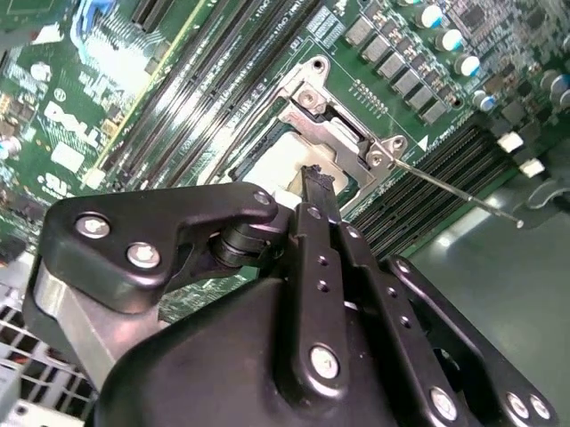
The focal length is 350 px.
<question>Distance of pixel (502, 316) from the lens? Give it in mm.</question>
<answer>Close to 158 mm.</answer>
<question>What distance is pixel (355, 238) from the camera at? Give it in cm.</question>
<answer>Pixel (355, 238) sits about 12.5 cm away.</answer>
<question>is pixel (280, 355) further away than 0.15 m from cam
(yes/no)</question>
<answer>No</answer>
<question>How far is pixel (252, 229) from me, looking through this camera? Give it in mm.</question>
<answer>The camera is 110 mm from pixel (252, 229).</answer>
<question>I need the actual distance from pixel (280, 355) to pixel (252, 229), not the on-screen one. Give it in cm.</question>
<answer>Best guess: 4.9 cm.</answer>
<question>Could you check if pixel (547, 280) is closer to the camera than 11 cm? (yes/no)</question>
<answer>No</answer>
